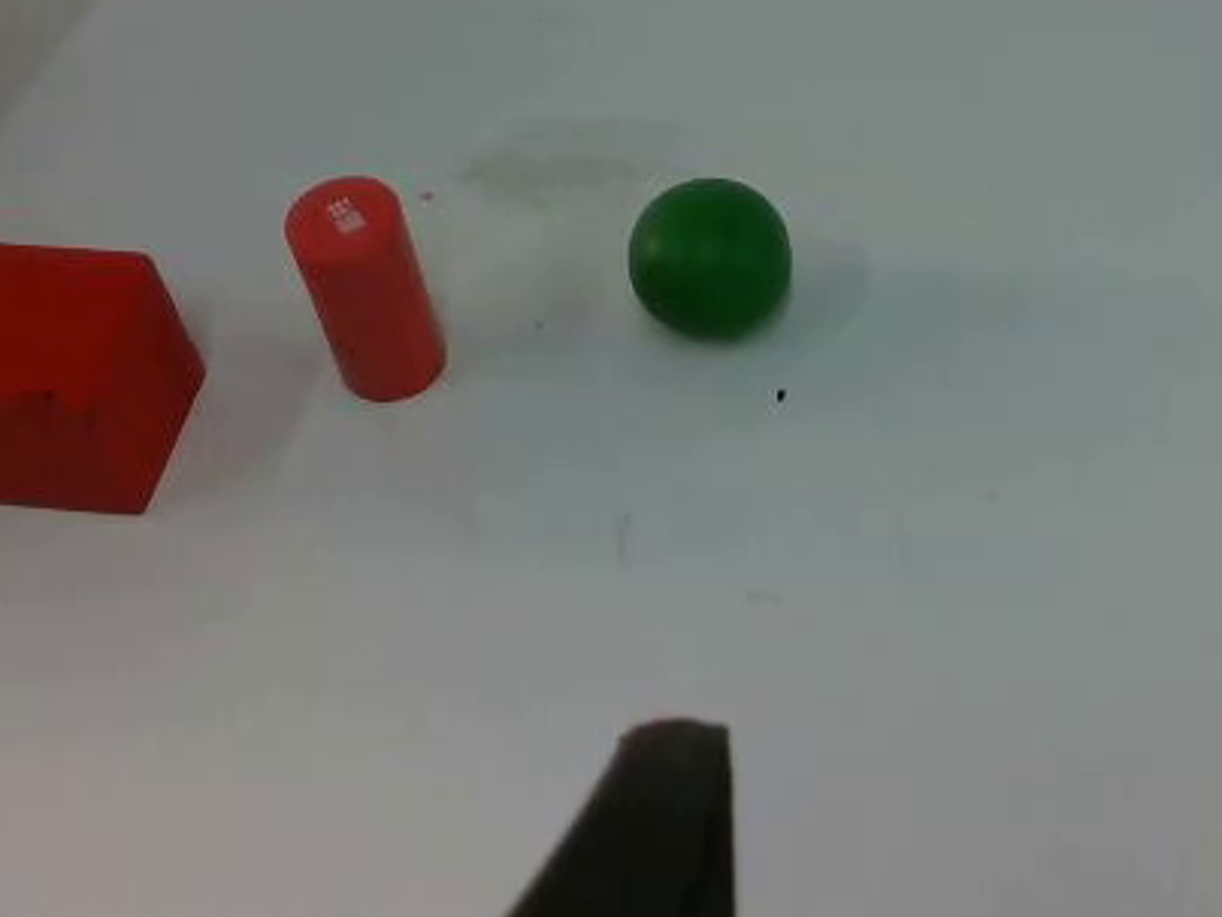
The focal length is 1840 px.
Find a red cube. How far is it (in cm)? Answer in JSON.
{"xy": [49, 367], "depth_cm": 44.0}
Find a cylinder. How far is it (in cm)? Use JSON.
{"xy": [346, 225], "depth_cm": 45.3}
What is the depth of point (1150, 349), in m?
0.49
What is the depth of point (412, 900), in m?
0.40
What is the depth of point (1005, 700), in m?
0.43
